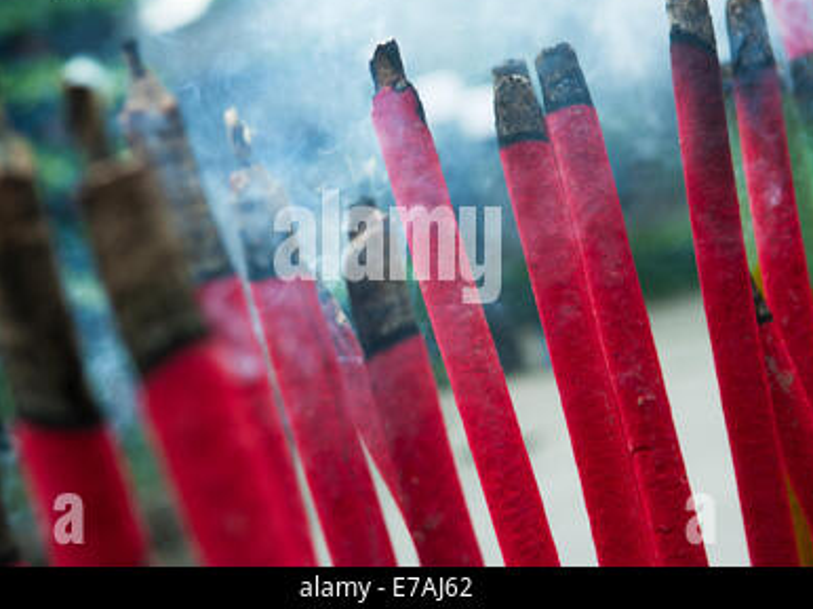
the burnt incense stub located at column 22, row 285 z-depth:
17.0 cm.
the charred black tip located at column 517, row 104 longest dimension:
1.7 cm.
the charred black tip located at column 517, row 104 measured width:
1.0 cm.
